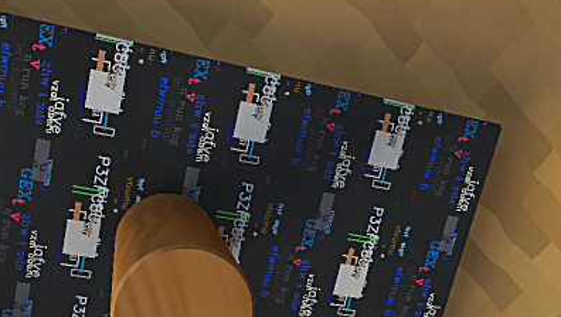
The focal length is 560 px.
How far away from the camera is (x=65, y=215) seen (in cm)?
19.4

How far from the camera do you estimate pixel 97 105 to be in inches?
7.57

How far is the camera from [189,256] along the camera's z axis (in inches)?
5.35

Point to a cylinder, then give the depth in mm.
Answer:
(176,289), 136 mm

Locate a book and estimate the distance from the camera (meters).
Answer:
(217,136), 0.205 meters

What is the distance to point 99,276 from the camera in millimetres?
199

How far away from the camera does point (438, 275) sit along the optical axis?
9.31 inches

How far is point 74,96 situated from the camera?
7.48 inches

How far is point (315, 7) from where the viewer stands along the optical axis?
0.235m
